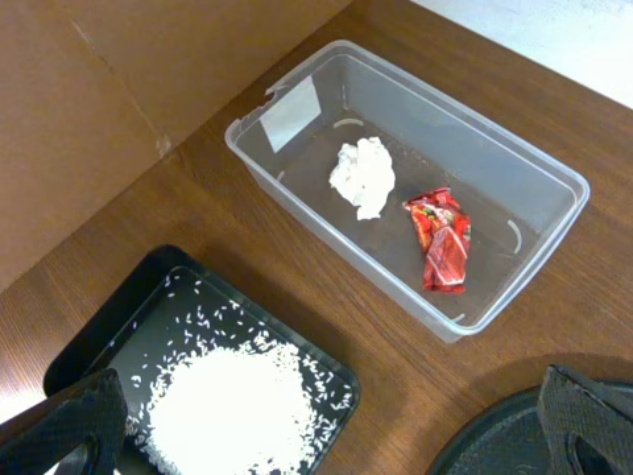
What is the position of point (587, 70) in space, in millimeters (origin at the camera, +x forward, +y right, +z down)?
(509, 335, -206)

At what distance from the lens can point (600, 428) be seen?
0.07m

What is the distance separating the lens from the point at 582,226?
446 mm

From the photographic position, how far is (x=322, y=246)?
48.3 cm

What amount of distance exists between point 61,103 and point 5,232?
0.16 m

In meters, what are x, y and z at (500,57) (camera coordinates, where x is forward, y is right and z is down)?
(0.567, 0.250, -0.245)

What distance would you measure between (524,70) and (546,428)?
0.57 m

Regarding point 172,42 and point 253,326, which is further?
point 172,42

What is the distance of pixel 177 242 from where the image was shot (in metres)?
0.51

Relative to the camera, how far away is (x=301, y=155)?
54.1cm

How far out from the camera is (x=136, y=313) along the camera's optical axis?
0.47 m

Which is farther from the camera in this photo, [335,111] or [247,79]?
[247,79]

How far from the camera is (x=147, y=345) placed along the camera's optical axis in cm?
45.7

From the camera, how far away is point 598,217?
0.45 metres

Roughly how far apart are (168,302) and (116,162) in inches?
7.33

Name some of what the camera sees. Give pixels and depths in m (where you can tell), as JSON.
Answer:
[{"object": "clear tub", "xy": [546, 178]}, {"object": "black bin", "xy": [91, 356], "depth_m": 0.448}, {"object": "white tissue", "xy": [363, 174], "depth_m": 0.482}]

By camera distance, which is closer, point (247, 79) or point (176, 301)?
point (176, 301)

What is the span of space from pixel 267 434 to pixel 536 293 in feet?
0.98
